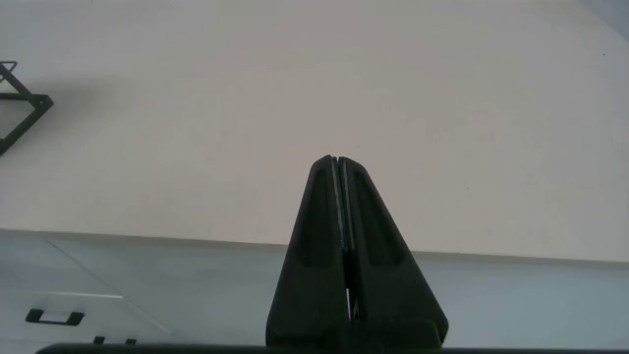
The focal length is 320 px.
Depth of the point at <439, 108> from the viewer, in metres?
0.390 metres
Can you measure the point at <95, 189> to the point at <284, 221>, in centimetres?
21.1 centimetres
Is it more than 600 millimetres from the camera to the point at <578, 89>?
no
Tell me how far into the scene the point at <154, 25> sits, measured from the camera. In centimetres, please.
51.5 centimetres
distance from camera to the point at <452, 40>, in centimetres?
45.8 centimetres
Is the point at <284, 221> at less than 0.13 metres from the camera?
no
